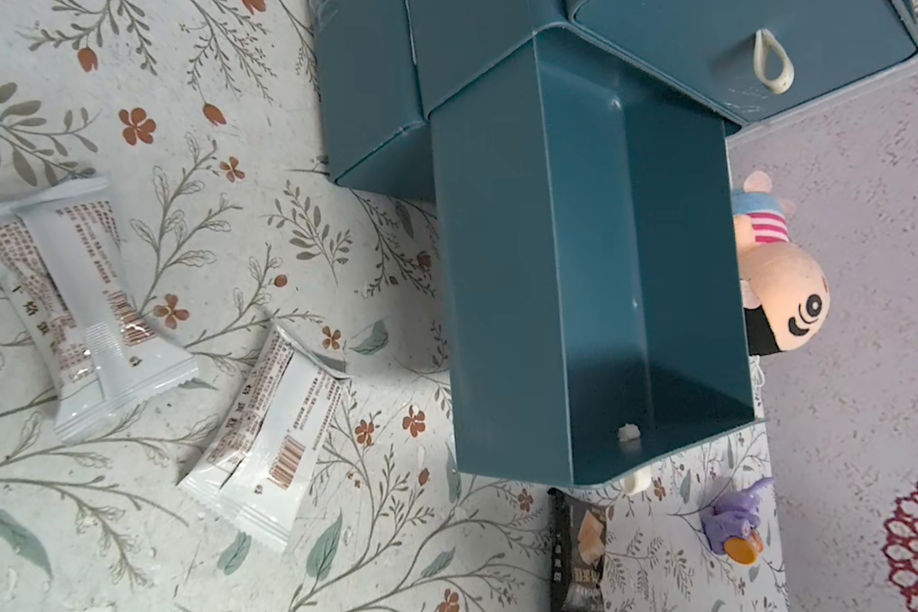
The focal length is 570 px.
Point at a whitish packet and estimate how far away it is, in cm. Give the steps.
Location: (251, 474)
Endpoints: (229, 410), (315, 460)
Size in the image = √((315 - 229)² + (460 - 410)²) = 99 px
True size ≈ 4.3 cm
Depth = focal length · true size / size in the image = 570 · 4.3 / 99 = 24.8 cm
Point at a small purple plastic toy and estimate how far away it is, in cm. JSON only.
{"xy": [731, 517], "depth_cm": 51.2}
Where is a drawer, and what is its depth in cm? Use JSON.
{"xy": [577, 157], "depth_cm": 32.8}
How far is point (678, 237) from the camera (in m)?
0.35
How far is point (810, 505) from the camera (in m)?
0.67
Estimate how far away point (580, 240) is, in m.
0.32
